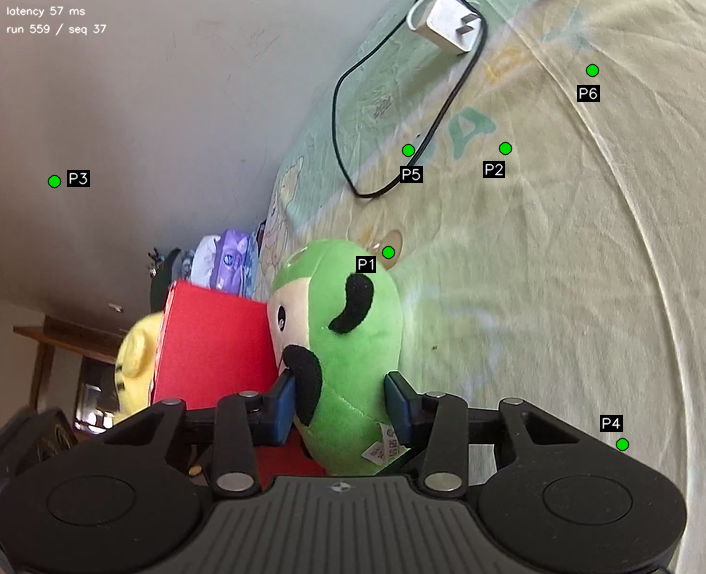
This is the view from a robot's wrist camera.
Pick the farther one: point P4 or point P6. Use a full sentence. Seen from the camera, of point P4 and point P6 the further one is point P6.
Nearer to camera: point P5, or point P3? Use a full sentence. Of point P5 and point P3, the camera is closer to point P5.
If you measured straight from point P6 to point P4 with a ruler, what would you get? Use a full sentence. Measured in 3D, the distance from point P6 to point P4 is 16.1 cm.
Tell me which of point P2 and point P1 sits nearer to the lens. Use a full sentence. Of point P2 and point P1, the lower depth value goes to point P2.
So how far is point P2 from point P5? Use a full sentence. The distance from point P2 to point P5 is 10.2 cm.
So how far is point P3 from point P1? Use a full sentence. Going straight from point P3 to point P1 covers 93.5 cm.
